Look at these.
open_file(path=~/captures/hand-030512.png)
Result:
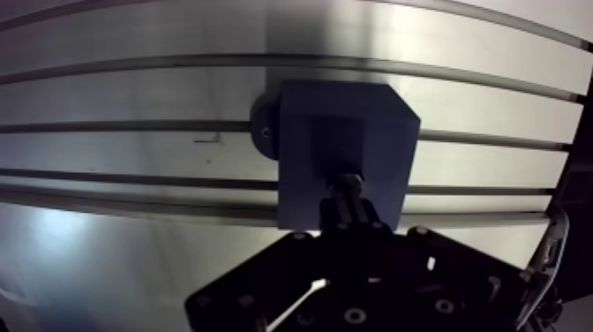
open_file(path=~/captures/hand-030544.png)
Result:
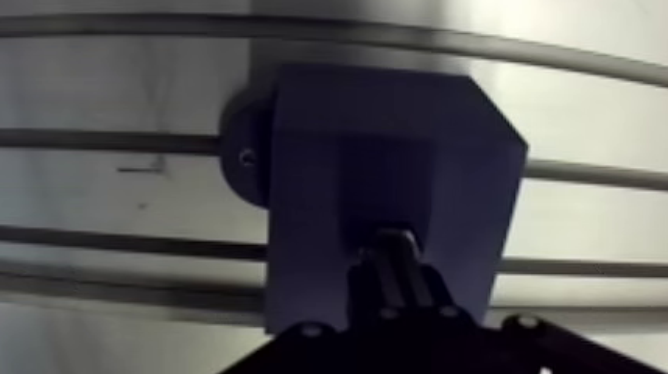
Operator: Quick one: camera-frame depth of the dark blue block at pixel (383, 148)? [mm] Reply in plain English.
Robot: The estimated depth of the dark blue block at pixel (383, 148) from the camera is 168 millimeters.
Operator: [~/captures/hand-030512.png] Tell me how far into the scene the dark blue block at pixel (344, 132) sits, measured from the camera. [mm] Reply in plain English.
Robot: The dark blue block at pixel (344, 132) is at a depth of 172 millimeters.
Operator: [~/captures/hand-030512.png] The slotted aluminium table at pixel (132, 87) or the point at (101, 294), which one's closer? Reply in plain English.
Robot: Of the two, the point at (101, 294) and the slotted aluminium table at pixel (132, 87), the one nearest the camera is the slotted aluminium table at pixel (132, 87).
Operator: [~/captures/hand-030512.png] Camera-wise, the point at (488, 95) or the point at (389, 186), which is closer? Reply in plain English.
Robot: Between the point at (488, 95) and the point at (389, 186), the one more in the foreground is the point at (389, 186).
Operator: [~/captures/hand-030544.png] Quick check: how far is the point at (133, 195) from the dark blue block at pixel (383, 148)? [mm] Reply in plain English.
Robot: Measured in 3D, the distance from the point at (133, 195) to the dark blue block at pixel (383, 148) is 128 millimeters.
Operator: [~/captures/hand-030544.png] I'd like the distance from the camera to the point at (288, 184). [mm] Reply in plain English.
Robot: The point at (288, 184) is at a depth of 170 millimeters.
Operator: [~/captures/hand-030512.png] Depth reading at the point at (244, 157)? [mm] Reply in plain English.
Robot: The depth at the point at (244, 157) is 258 millimeters.
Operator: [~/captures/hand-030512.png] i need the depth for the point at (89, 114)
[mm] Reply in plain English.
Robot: The point at (89, 114) is at a depth of 243 millimeters.
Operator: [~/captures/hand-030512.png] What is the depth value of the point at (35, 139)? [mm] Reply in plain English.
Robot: The distance from the camera to the point at (35, 139) is 255 millimeters.
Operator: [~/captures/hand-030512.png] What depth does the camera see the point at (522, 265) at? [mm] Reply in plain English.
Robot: The distance between the lens and the point at (522, 265) is 297 millimeters.
